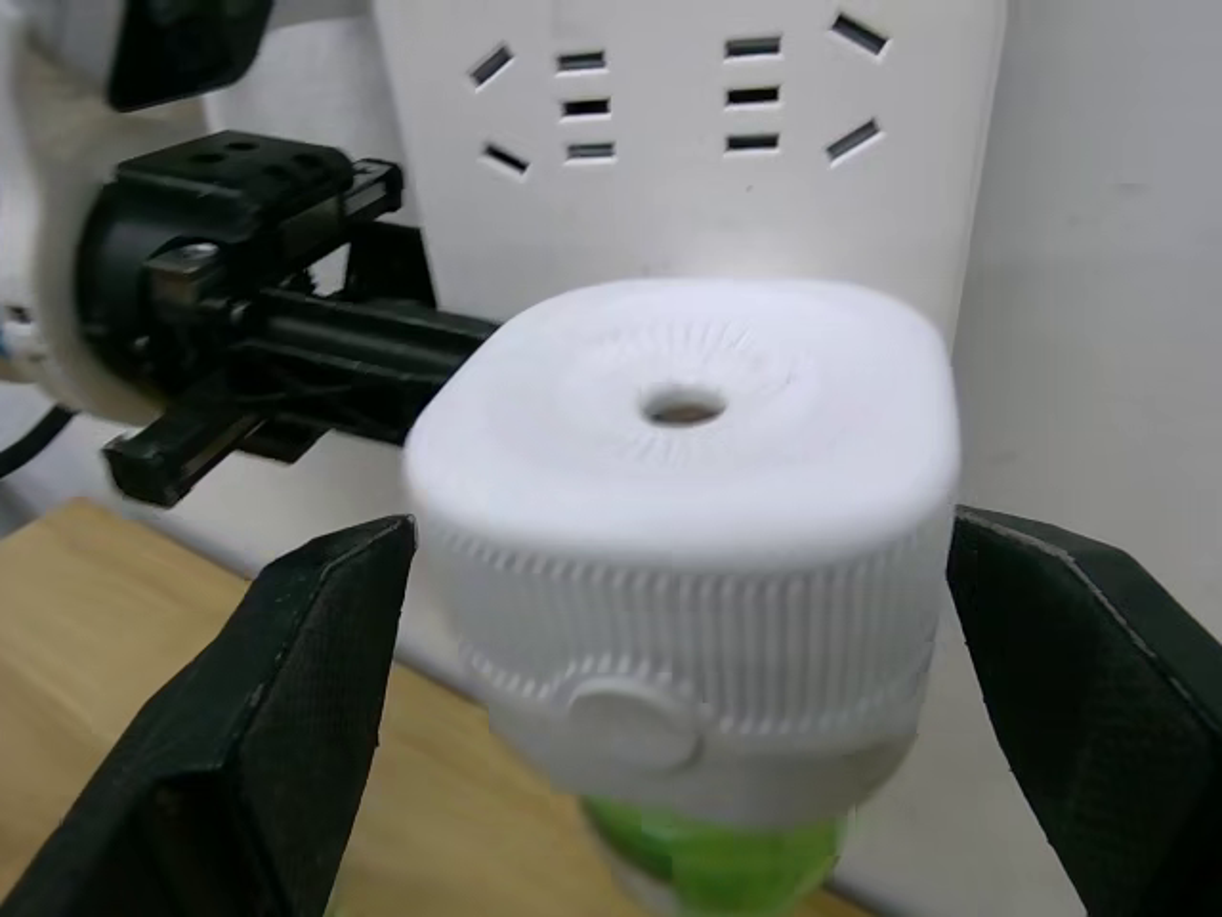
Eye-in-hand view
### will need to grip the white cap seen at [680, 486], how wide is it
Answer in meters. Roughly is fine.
About 0.06 meters.

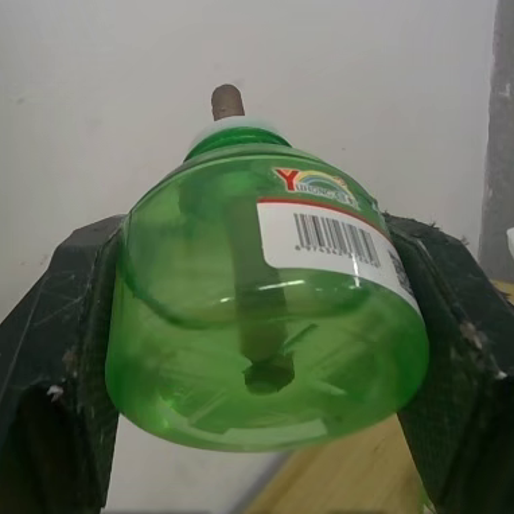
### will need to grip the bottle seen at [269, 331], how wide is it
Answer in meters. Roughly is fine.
About 0.05 meters.

